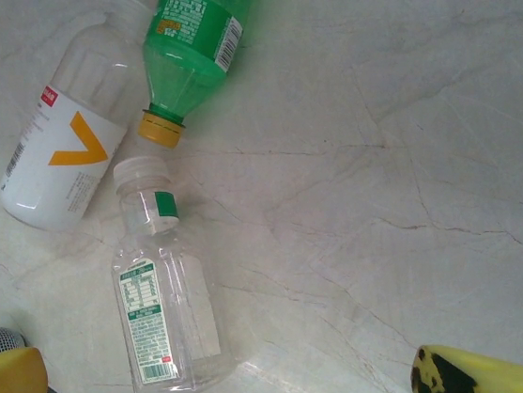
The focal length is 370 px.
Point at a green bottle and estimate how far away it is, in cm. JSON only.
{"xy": [193, 35], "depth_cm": 23.0}
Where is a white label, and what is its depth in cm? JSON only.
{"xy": [139, 289], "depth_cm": 23.2}
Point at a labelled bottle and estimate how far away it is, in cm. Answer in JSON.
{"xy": [74, 132], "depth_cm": 26.6}
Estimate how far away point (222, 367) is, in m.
0.269
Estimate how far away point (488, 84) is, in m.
0.209
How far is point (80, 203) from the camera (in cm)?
29.9
